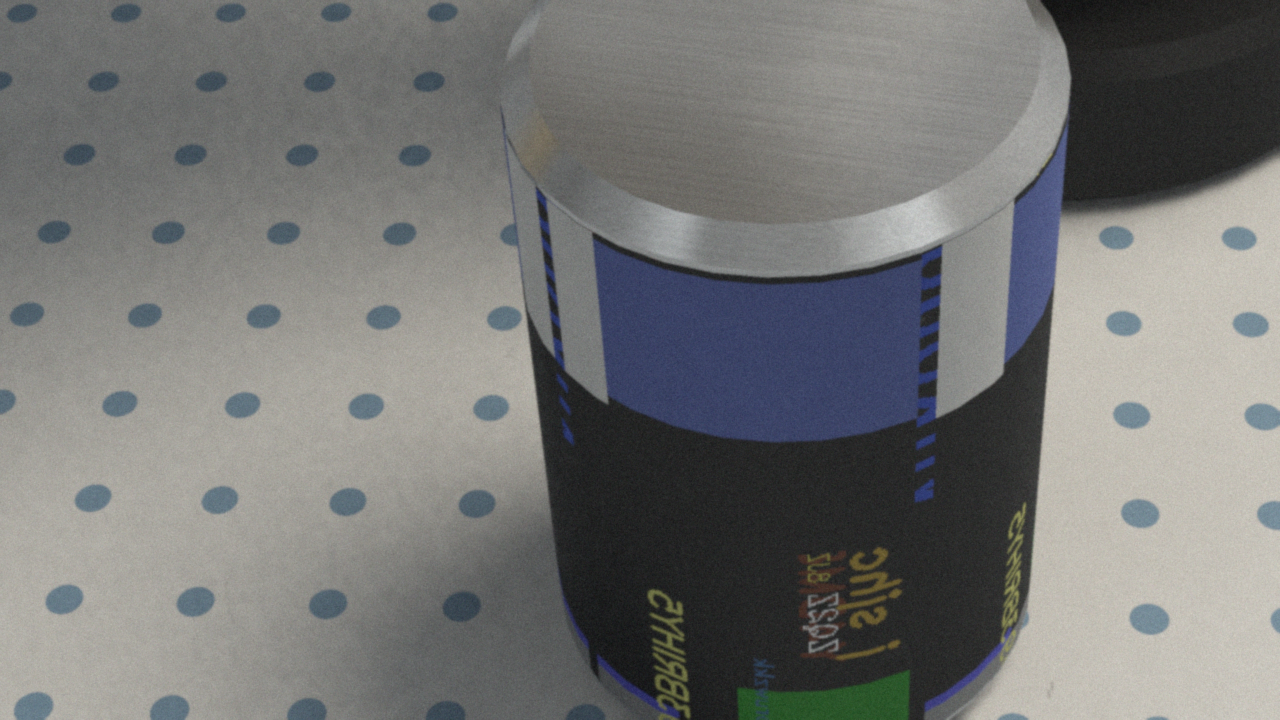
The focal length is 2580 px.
Q1. nearer the camera? the point at (1052, 2) or the point at (912, 355)
A1. It looks like the point at (912, 355) is nearer.

Q2. How far off is the point at (487, 173) from whoever took this picture? Measure in cm.
A2. Estimated at 48.6 cm.

Q3. How much distance separates the camera from the point at (1171, 105)? Measure in cm.
A3. The point at (1171, 105) sits about 45.2 cm away.

